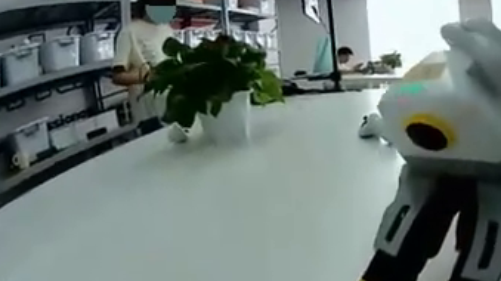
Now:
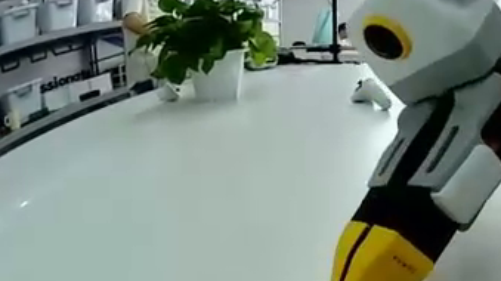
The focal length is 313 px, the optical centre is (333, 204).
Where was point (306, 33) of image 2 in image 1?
[306, 61]
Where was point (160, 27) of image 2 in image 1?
[166, 72]
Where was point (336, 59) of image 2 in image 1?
[338, 87]
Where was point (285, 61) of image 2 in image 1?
[289, 92]
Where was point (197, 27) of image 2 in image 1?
[203, 71]
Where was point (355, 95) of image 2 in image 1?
[361, 130]
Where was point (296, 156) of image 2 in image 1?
[312, 201]
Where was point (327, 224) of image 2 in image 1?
[348, 271]
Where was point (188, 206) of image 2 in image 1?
[217, 259]
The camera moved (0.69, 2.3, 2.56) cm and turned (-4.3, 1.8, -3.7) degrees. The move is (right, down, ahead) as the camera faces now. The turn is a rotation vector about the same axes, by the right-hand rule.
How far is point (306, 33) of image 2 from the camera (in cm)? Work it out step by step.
In image 1: (306, 61)
Lens distortion: too large to triangulate
Estimated depth ≈ 492.7 cm
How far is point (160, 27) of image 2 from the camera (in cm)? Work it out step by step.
In image 1: (166, 72)
Lens distortion: too large to triangulate
Estimated depth ≈ 58.9 cm
